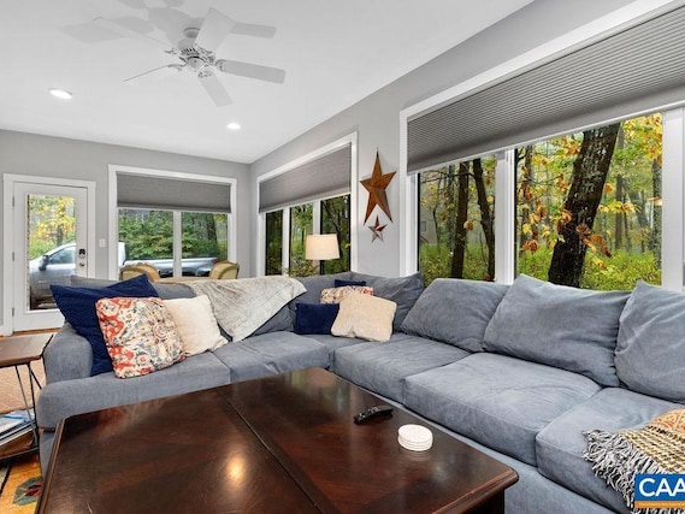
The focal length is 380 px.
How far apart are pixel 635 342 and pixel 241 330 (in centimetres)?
217

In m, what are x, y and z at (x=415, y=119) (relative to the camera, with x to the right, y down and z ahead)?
(0.63, -1.18, 3.32)

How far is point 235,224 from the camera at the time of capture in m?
6.46

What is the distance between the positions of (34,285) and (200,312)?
409cm

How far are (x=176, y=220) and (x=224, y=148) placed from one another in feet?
4.56

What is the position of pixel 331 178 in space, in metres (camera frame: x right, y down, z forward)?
(-0.13, -0.90, 4.43)

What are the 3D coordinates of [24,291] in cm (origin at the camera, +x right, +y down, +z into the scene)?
(-413, 45, 488)

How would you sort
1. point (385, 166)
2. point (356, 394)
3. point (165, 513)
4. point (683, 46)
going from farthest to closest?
point (385, 166), point (683, 46), point (356, 394), point (165, 513)

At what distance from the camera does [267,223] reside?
628 centimetres

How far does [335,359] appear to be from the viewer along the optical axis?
2.42m

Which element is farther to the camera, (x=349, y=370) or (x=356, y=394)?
(x=349, y=370)

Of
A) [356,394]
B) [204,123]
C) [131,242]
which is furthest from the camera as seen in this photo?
[131,242]

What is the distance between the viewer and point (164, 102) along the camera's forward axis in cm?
395

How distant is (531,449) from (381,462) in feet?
2.19

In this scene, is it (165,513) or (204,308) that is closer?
(165,513)

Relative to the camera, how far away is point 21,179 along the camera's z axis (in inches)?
189

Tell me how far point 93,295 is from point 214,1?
193 centimetres

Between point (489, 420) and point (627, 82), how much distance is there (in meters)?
1.88

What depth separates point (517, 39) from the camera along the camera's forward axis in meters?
2.58

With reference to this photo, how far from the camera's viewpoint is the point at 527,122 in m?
2.51

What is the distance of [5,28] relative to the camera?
104 inches

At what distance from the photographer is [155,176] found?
226 inches

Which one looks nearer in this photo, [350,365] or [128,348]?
[128,348]
